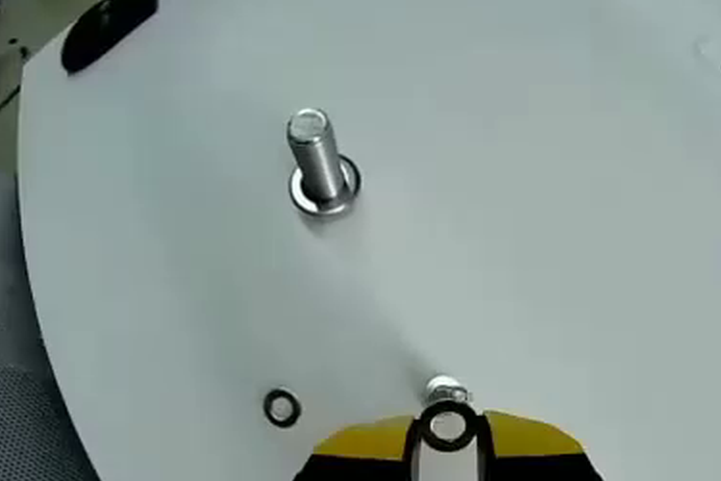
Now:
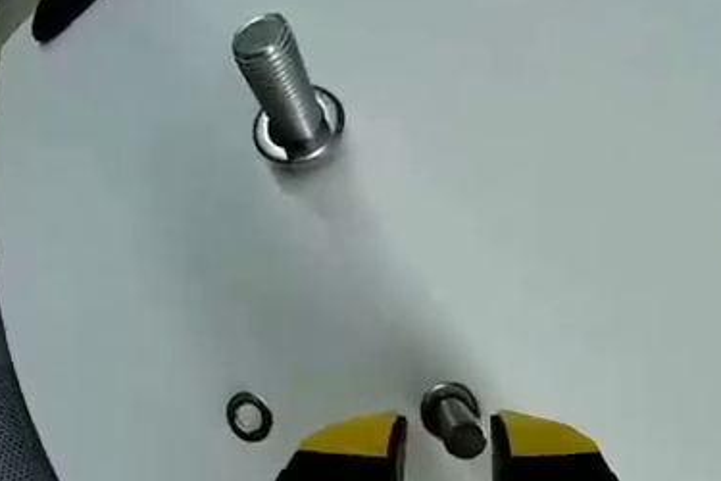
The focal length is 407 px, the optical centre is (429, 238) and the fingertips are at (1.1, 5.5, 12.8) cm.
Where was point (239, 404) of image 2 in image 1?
[274, 398]
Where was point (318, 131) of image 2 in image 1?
[340, 191]
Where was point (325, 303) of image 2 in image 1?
[346, 322]
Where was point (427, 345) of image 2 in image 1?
[431, 355]
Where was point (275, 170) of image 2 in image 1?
[303, 217]
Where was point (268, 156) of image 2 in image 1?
[299, 207]
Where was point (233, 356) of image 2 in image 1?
[268, 361]
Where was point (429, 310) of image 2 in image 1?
[429, 329]
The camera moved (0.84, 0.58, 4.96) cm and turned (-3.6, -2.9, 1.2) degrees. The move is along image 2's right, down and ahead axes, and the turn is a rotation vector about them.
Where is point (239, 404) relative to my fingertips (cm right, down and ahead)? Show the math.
Same point in image 1: (274, 398)
Lens distortion: too large to triangulate
Estimated depth: about 13.4 cm
Right of the camera: about -7.2 cm
Down from the camera: about 6.3 cm
From the fingertips = (right, down, depth) - fingertips = (-7.2, 6.3, 13.4) - (1.1, 5.5, 12.8) = (-8.3, 0.8, 0.6) cm
Between the fingers? no
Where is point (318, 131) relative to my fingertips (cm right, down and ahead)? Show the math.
Same point in image 1: (340, 191)
Lens distortion: too large to triangulate
Estimated depth: about 14.9 cm
Right of the camera: about -4.3 cm
Down from the camera: about -4.1 cm
From the fingertips = (right, down, depth) - fingertips = (-4.3, -4.1, 14.9) - (1.1, 5.5, 12.8) = (-5.4, -9.6, 2.1) cm
Between the fingers? no
